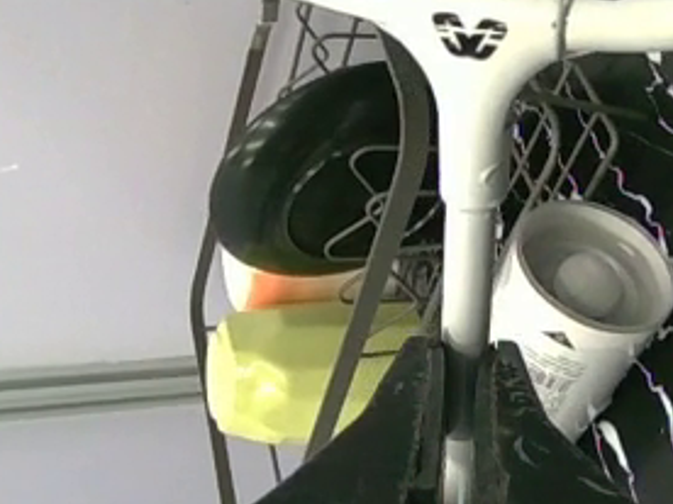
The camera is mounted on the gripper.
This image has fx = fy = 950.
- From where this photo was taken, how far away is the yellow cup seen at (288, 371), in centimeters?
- 51.4 cm.
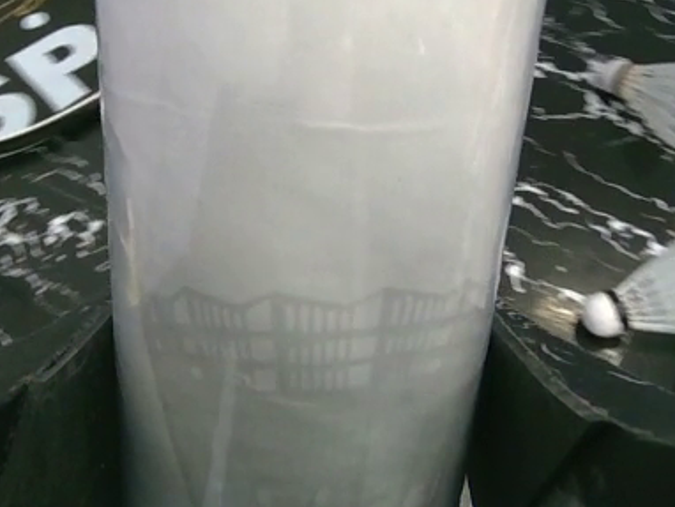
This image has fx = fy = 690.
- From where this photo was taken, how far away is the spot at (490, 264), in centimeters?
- 10.1 cm.
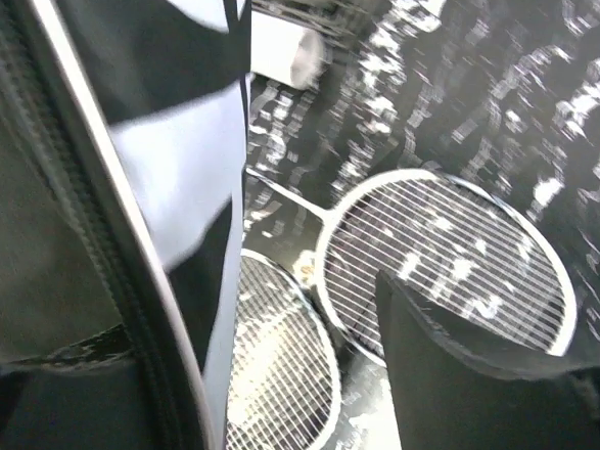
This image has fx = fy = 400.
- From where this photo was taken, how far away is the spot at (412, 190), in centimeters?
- 41.9 cm.
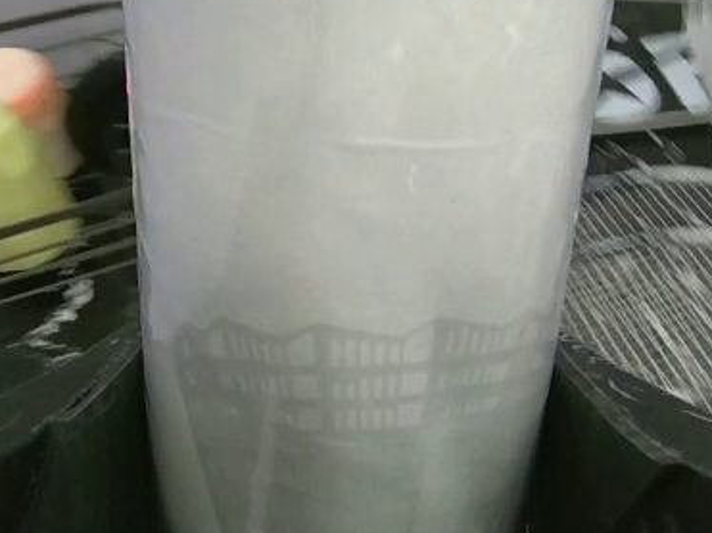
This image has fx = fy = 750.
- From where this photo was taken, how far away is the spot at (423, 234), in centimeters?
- 9.0 cm.
